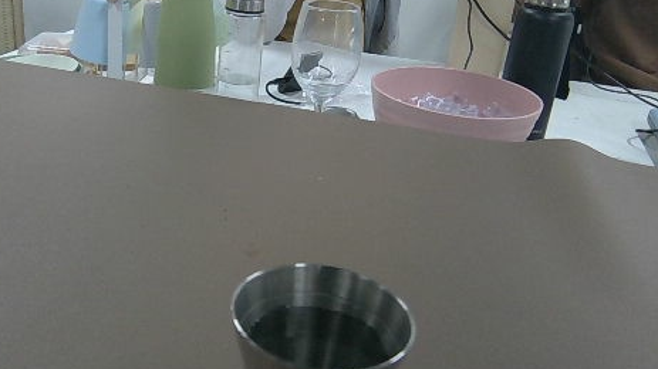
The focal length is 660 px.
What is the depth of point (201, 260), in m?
0.399
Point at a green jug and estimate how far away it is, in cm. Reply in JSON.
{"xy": [186, 41], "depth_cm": 73.5}
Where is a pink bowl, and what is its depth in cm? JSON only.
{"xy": [509, 128], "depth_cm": 69.8}
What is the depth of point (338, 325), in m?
0.188
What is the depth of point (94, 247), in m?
0.404
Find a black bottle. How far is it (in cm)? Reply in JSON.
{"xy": [543, 24], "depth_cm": 83.2}
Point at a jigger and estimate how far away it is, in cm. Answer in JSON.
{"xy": [326, 334], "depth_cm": 18.9}
